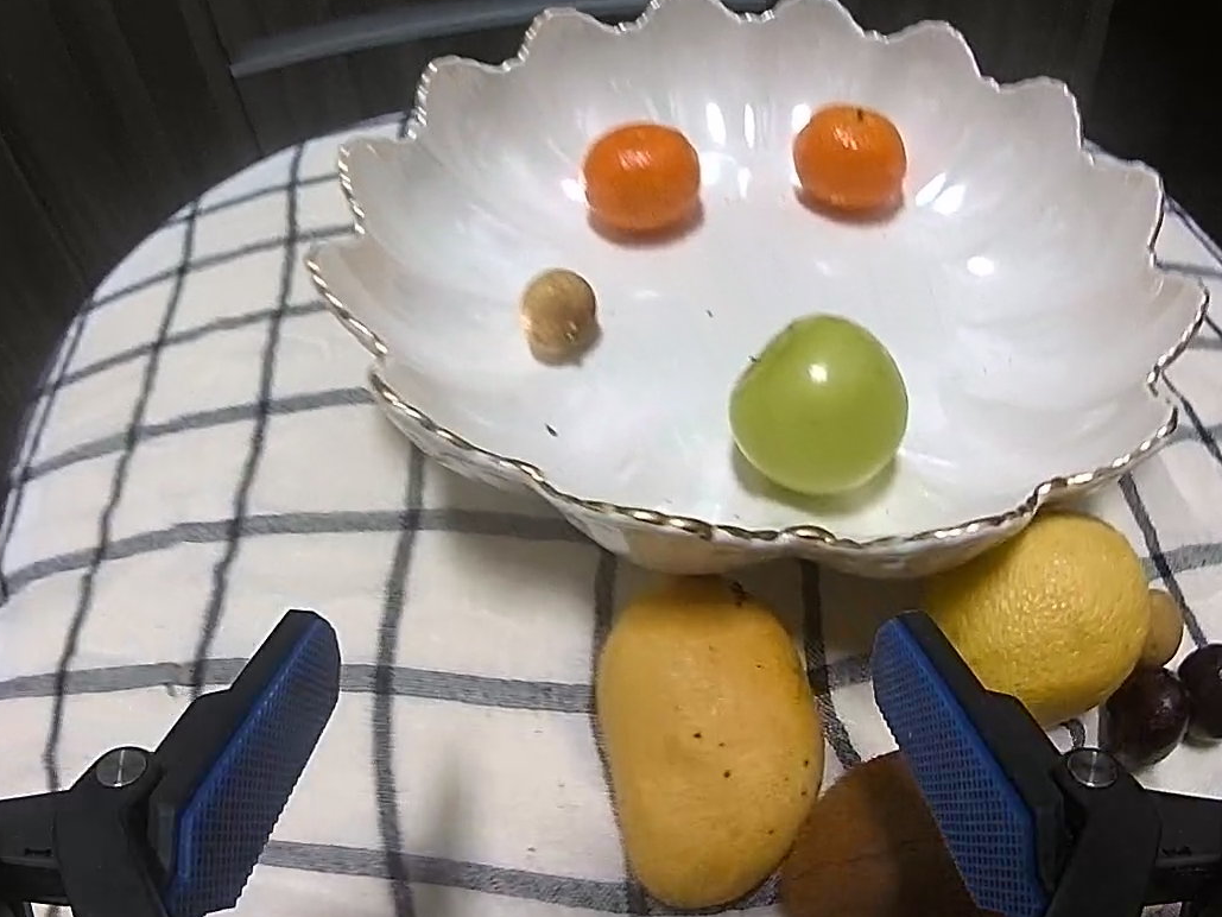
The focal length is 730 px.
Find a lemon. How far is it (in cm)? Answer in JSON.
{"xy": [1048, 623], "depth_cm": 13.4}
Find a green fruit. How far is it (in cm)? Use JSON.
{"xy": [820, 404], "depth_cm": 17.7}
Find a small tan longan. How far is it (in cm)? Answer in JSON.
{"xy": [558, 314], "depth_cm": 23.2}
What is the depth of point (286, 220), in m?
0.331
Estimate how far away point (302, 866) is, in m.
0.151
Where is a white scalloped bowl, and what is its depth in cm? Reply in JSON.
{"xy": [1067, 323], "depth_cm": 21.8}
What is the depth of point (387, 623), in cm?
19.7
